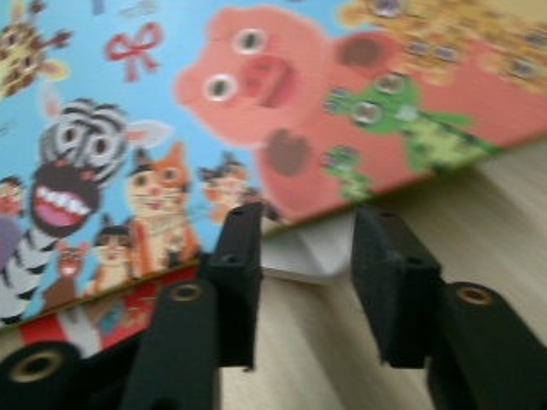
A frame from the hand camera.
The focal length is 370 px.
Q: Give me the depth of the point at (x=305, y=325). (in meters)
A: 0.125
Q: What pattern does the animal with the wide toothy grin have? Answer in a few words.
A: Black and white stripes
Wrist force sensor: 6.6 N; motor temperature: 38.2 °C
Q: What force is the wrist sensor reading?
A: The wrist force sensor reads 6.6 N.
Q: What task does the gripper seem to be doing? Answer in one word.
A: Grasping
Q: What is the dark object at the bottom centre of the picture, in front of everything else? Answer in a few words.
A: A black two-fingered gripper
